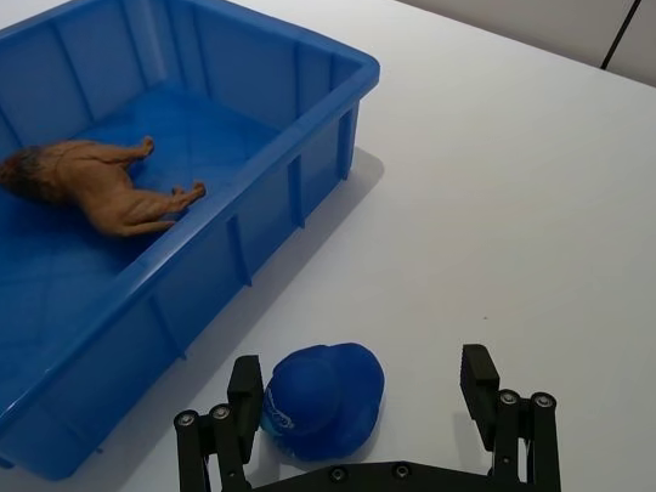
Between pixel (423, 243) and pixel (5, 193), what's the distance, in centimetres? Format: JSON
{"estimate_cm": 23.4}
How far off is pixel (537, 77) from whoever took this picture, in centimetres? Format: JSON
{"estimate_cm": 38.1}
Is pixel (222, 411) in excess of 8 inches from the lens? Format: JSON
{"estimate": false}
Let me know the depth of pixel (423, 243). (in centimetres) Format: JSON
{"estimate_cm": 26.7}
